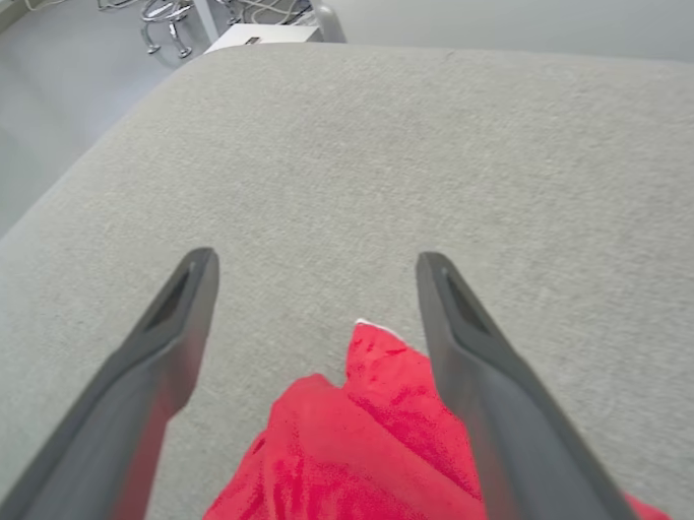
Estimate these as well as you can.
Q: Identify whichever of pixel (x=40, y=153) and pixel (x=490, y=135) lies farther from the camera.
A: pixel (x=40, y=153)
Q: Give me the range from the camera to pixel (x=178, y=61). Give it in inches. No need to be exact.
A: 61 inches
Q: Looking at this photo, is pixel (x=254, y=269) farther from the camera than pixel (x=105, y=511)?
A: yep
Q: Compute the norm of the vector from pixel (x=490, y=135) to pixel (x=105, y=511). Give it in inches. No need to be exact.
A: 13 inches
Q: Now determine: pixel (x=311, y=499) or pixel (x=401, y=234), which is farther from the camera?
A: pixel (x=401, y=234)
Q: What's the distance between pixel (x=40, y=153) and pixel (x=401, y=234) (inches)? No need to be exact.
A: 68 inches
